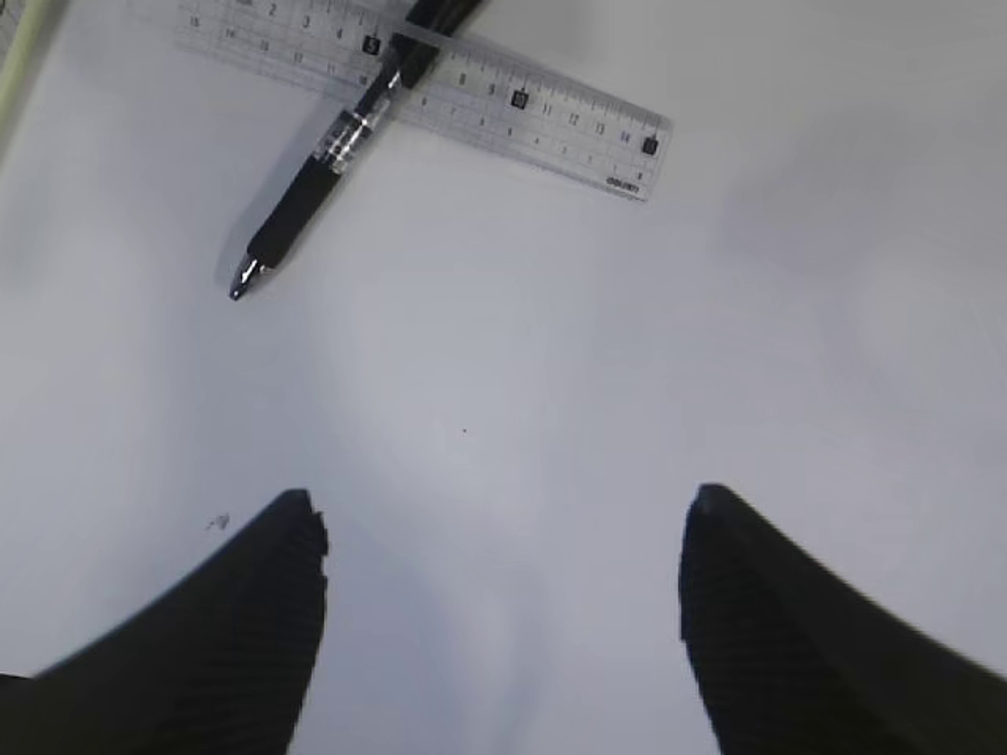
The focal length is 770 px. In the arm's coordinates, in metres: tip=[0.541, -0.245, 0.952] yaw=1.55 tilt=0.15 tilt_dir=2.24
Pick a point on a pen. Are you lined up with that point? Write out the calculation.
Pen: at (406, 58)
Going straight down, the gripper lands at: (436, 275)
Offset right in the image ≈ -0.007 m
Offset up in the image ≈ 0.071 m
Image right, in the arm's axes = (cos(yaw), sin(yaw)) = (cos(1.55), sin(1.55)) = (0.021, 1.000)
Image up, in the arm's axes = (-sin(yaw), cos(yaw)) = (-1.000, 0.021)
Move = offset right · image right + offset up · image up = -0.007 · (0.021, 1.000) + 0.071 · (-1.000, 0.021) = (-0.071, -0.006) m
Target = tip + move = (0.541, -0.245) + (-0.071, -0.006) = (0.470, -0.251) m
Length of the move = √((-0.071)² + (-0.006)²) = 0.071 m
Lined up (within 0.02 m)? 0.071 ≥ 0.02, so no
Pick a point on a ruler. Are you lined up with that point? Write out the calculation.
Ruler: at (483, 98)
Going straight down, the gripper lands at: (436, 275)
Offset right in the image ≈ 0.018 m
Offset up in the image ≈ 0.058 m
Image right, in the arm's axes = (cos(yaw), sin(yaw)) = (cos(1.55), sin(1.55)) = (0.021, 1.000)
Image up, in the arm's axes = (-sin(yaw), cos(yaw)) = (-1.000, 0.021)
Move = offset right · image right + offset up · image up = 0.018 · (0.021, 1.000) + 0.058 · (-1.000, 0.021) = (-0.058, 0.019) m
Target = tip + move = (0.541, -0.245) + (-0.058, 0.019) = (0.483, -0.226) m
Length of the move = √((-0.058)² + 0.019²) = 0.061 m
Lined up (within 0.02 m)? 0.061 ≥ 0.02, so no
